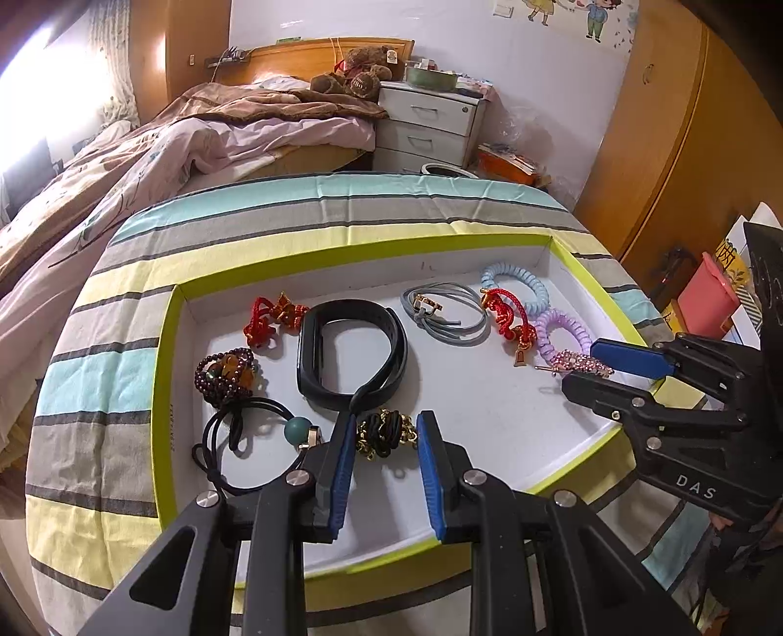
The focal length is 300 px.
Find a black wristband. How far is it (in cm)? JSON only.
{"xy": [384, 383], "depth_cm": 13.5}
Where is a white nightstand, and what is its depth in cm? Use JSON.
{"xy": [428, 126], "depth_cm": 95.0}
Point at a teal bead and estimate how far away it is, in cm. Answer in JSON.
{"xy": [297, 427], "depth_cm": 11.8}
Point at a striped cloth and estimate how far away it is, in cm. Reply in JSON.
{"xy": [194, 252], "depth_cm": 20.3}
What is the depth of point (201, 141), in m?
0.47
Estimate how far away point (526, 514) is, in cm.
6.5
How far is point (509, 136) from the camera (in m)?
1.14
